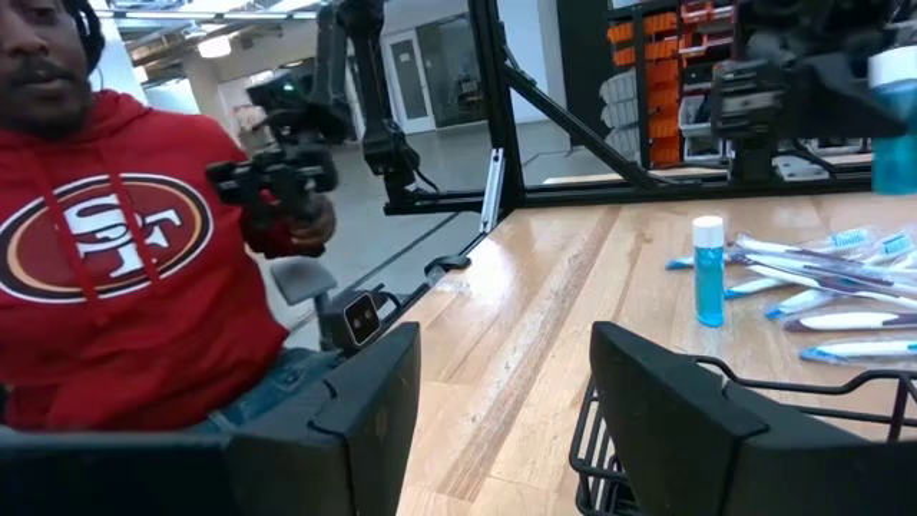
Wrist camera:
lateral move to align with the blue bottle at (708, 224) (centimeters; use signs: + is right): 18.5
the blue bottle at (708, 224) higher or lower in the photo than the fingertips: higher
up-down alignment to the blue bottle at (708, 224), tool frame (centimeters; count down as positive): 4.6
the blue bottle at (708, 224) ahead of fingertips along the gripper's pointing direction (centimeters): 25.6
